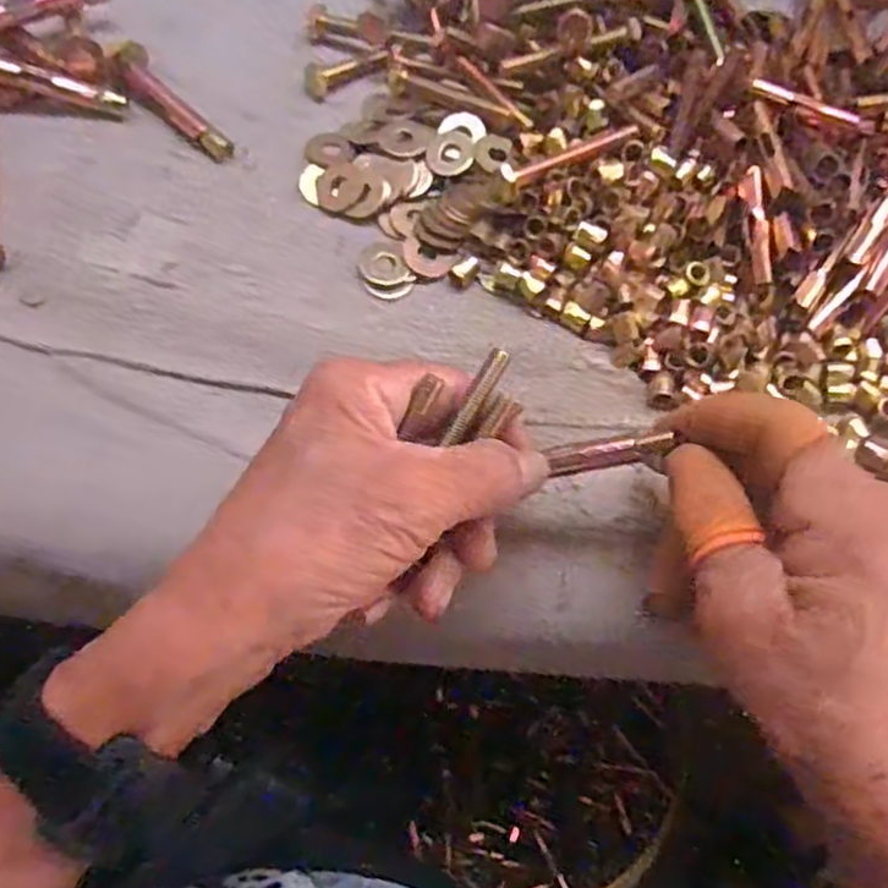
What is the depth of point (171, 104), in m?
0.329
